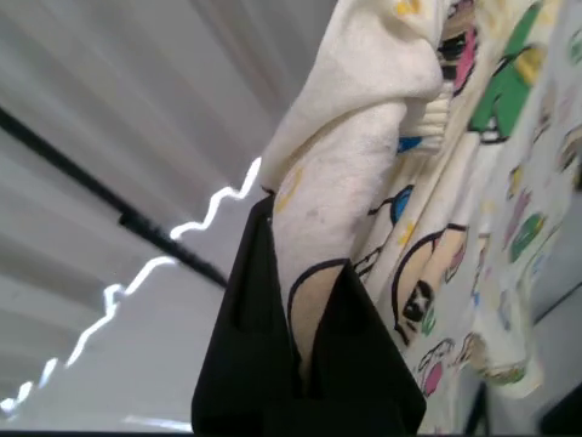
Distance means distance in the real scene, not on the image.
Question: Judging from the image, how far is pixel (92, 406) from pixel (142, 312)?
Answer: 335mm

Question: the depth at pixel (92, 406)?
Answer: 1225mm

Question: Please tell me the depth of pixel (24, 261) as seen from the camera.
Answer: 950mm

